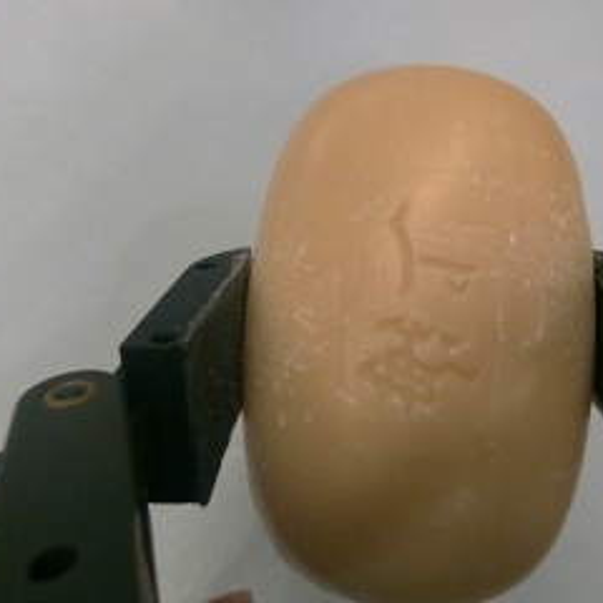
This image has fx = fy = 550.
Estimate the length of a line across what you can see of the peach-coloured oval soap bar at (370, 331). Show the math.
Actual size ≈ 5.9 cm
Edges: (246, 327), (592, 339)
Size in the image = sqrt((592 - 246)^2 + (339 - 327)^2) = 346 px
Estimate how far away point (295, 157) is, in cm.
9.6
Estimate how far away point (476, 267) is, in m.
0.08
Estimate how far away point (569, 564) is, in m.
0.15
